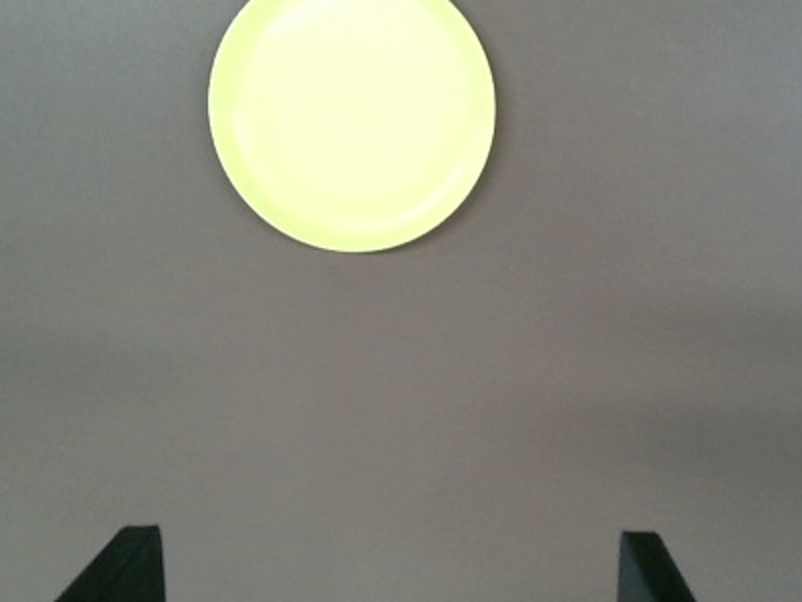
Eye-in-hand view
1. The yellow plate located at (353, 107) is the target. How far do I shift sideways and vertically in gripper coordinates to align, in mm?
Move the gripper 50 mm to the left and 125 mm up.
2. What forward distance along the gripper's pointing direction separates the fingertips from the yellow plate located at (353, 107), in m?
0.362 m or so.
